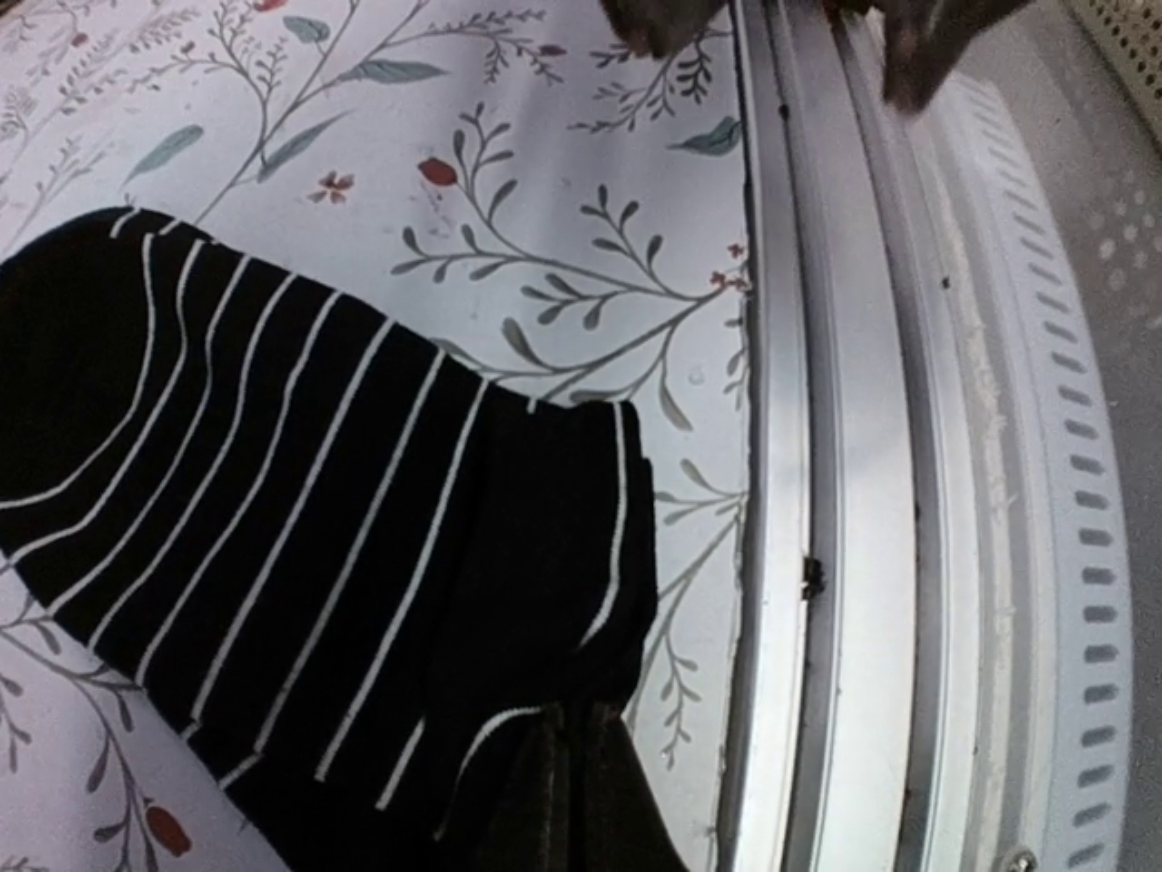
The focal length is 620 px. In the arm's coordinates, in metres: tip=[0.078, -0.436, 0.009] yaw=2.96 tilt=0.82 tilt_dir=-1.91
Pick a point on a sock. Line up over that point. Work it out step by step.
Sock: pixel (273, 547)
Going straight down, the gripper lands at: (571, 736)
Offset right in the picture ≈ -0.050 m
Offset up in the picture ≈ 0.029 m
Picture right, in the arm's axes = (cos(yaw), sin(yaw)) = (cos(2.96), sin(2.96)) = (-0.984, 0.181)
Picture up, in the arm's axes = (-sin(yaw), cos(yaw)) = (-0.181, -0.984)
Move = offset right × picture right + offset up × picture up = -0.050 × (-0.984, 0.181) + 0.029 × (-0.181, -0.984) = (0.044, -0.038) m
Goal = tip + move = (0.078, -0.436) + (0.044, -0.038) = (0.122, -0.474) m
Length of the move = √(0.044² + (-0.038)²) = 0.058 m
Lined up before the move (within 0.02 m)? 0.058 ≥ 0.02, so no
